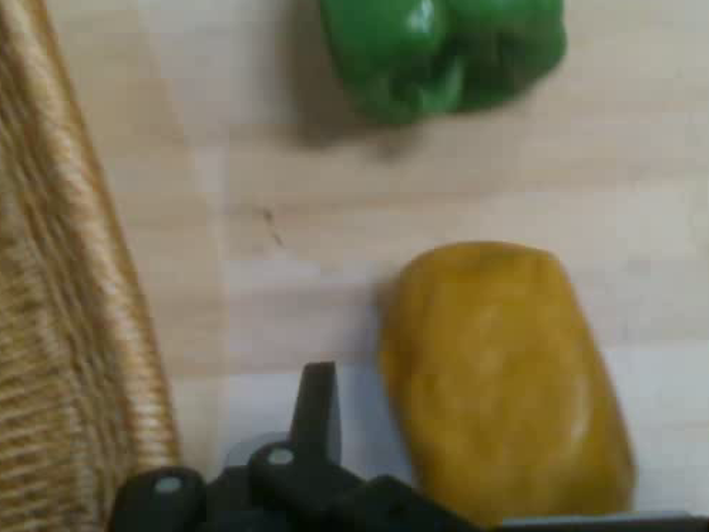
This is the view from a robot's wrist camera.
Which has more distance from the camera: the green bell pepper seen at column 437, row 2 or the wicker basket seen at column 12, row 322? The wicker basket
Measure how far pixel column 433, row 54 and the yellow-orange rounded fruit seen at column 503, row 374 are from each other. 8.3cm
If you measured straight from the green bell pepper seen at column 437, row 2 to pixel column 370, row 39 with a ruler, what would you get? 1.9cm
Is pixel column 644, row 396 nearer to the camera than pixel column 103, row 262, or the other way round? Pixel column 103, row 262
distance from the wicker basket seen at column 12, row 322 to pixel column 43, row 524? 6.1cm
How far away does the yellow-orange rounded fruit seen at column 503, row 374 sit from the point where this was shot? 21.3cm
